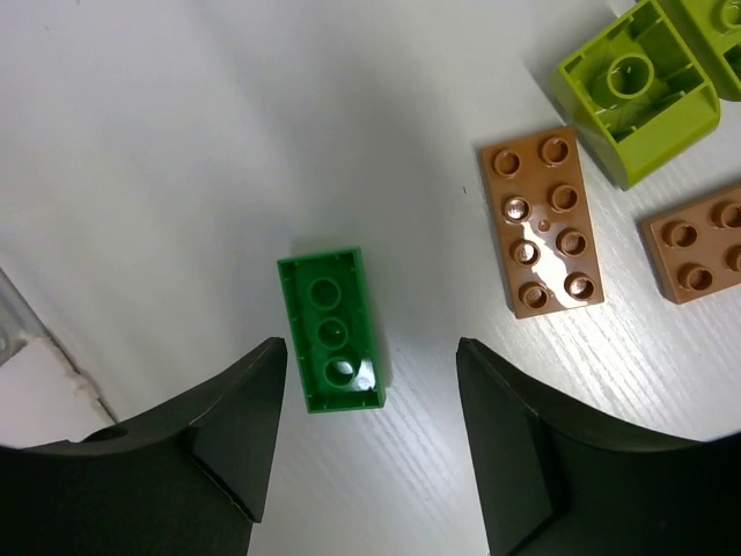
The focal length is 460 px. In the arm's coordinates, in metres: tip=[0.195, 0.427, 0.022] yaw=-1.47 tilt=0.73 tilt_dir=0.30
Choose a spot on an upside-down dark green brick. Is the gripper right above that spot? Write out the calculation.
Upside-down dark green brick: pixel (332, 330)
Where the gripper would land: (386, 324)
Error right in the image: about -0.020 m
Error up in the image: about -0.001 m
Image right, in the arm's axes = (cos(yaw), sin(yaw)) = (cos(-1.47), sin(-1.47)) = (0.101, -0.995)
Image up, in the arm's axes = (-sin(yaw), cos(yaw)) = (0.995, 0.101)
Move = error right * image right + error up * image up = -0.020 * (0.101, -0.995) + (-0.001) * (0.995, 0.101) = (-0.003, 0.020) m
Goal = tip + move = (0.195, 0.427) + (-0.003, 0.020) = (0.192, 0.447) m
Distance to move = sqrt((-0.003)^2 + 0.020^2) = 0.02022 m
Lined up (within 0.02 m)? 0.02022 >= 0.02, so no
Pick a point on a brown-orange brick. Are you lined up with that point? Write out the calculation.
Brown-orange brick: pixel (543, 222)
Where the gripper would land: (386, 324)
Error right in the image: about 0.056 m
Error up in the image: about 0.042 m
Image right, in the arm's axes = (cos(yaw), sin(yaw)) = (cos(-1.47), sin(-1.47)) = (0.101, -0.995)
Image up, in the arm's axes = (-sin(yaw), cos(yaw)) = (0.995, 0.101)
Move = error right * image right + error up * image up = 0.056 * (0.101, -0.995) + 0.042 * (0.995, 0.101) = (0.047, -0.051) m
Goal = tip + move = (0.195, 0.427) + (0.047, -0.051) = (0.242, 0.376) m
Distance to move = sqrt(0.047^2 + (-0.051)^2) = 0.069 m
Lined up (within 0.02 m)? 0.069 >= 0.02, so no
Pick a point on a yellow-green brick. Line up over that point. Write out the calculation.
Yellow-green brick: pixel (637, 87)
Where the gripper would land: (386, 324)
Error right in the image: about 0.081 m
Error up in the image: about 0.083 m
Image right, in the arm's axes = (cos(yaw), sin(yaw)) = (cos(-1.47), sin(-1.47)) = (0.101, -0.995)
Image up, in the arm's axes = (-sin(yaw), cos(yaw)) = (0.995, 0.101)
Move = error right * image right + error up * image up = 0.081 * (0.101, -0.995) + 0.083 * (0.995, 0.101) = (0.091, -0.072) m
Goal = tip + move = (0.195, 0.427) + (0.091, -0.072) = (0.286, 0.355) m
Distance to move = sqrt(0.091^2 + (-0.072)^2) = 0.116 m
Already lined up (within 0.02 m)? 0.116 >= 0.02, so no
